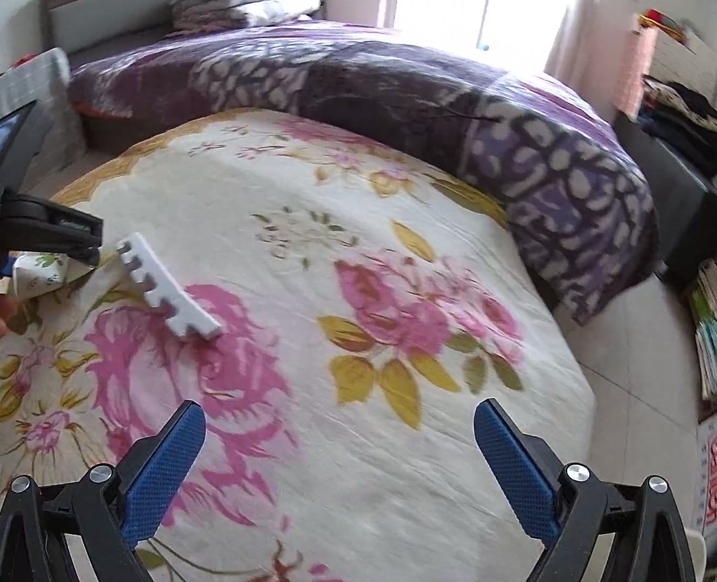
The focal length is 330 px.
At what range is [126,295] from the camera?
0.679 ft

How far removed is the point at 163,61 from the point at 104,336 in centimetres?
74.8

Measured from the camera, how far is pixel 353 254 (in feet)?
0.821

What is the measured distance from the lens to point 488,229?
12.44 inches

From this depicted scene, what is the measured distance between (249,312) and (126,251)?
0.134 metres

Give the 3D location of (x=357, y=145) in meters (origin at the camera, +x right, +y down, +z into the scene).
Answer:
(0.001, -0.180, 0.384)

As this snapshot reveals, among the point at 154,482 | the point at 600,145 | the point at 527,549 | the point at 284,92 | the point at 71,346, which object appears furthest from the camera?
the point at 284,92

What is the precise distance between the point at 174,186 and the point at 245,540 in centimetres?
32.2

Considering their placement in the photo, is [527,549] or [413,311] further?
[413,311]

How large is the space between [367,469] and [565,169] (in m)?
0.406

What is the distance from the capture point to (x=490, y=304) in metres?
0.248

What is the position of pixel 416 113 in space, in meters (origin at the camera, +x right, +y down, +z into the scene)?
(0.079, -0.239, 0.399)

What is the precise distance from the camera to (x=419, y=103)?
0.393 meters

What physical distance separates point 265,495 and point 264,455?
0.073ft

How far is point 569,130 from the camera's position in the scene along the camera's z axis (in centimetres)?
34.3

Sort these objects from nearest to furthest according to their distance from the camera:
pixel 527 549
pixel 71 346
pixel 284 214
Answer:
1. pixel 527 549
2. pixel 71 346
3. pixel 284 214

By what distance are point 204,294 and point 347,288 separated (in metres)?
0.101

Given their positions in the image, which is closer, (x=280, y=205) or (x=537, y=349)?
(x=537, y=349)

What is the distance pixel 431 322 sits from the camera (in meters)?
0.218

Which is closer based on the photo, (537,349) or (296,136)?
(537,349)

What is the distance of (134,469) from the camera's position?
6.1 cm

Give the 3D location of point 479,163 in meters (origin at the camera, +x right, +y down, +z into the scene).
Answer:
(0.156, -0.166, 0.388)

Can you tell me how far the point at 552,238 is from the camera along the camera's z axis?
1.229ft
